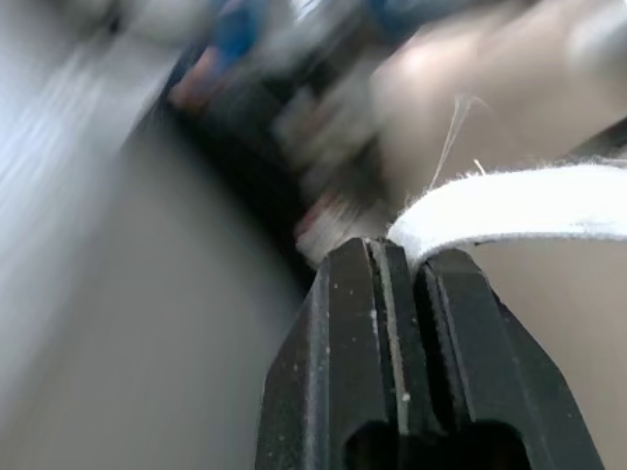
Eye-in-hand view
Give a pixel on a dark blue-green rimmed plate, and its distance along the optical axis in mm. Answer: There isn't a dark blue-green rimmed plate in this view.
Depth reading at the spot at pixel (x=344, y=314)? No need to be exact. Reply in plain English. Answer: It's roughly 67 mm from the lens.
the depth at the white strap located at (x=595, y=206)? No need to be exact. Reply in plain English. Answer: That's 76 mm.
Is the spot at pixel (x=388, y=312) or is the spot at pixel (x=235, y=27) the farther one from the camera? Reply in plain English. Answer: My answer is the spot at pixel (x=235, y=27).
